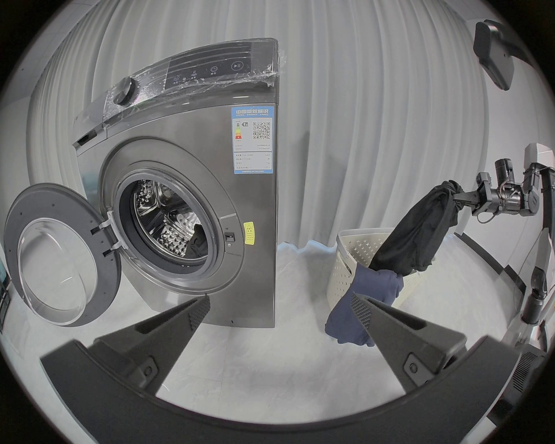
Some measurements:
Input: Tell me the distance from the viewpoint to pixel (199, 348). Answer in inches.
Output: 17.1 in.
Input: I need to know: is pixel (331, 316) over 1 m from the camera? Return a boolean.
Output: False
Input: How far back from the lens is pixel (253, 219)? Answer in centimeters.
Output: 28.8 cm.
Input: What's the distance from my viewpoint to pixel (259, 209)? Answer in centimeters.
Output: 27.9 cm.
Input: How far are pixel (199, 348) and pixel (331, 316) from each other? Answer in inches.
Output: 20.5 in.
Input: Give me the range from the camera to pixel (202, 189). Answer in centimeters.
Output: 26.7 cm.
